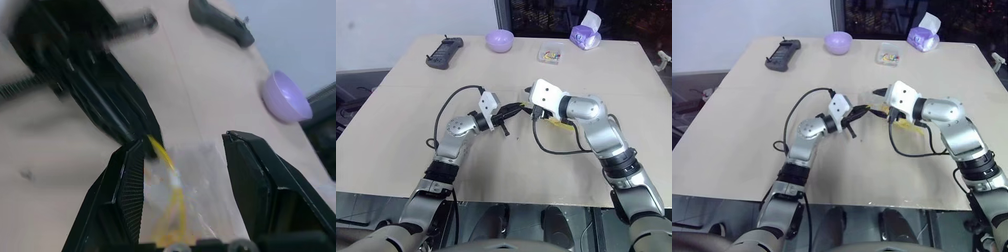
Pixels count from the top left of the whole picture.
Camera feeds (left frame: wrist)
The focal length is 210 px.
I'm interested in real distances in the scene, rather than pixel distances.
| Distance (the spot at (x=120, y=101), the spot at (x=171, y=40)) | 28.9 centimeters. |
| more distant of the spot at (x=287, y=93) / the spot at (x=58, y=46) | The spot at (x=287, y=93). |
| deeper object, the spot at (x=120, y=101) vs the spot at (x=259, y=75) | The spot at (x=259, y=75). |
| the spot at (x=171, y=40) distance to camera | 36.6 centimeters. |
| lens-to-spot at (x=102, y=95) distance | 11.3 centimeters. |
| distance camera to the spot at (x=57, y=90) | 14.5 centimeters. |
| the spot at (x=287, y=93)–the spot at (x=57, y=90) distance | 49.5 centimeters. |
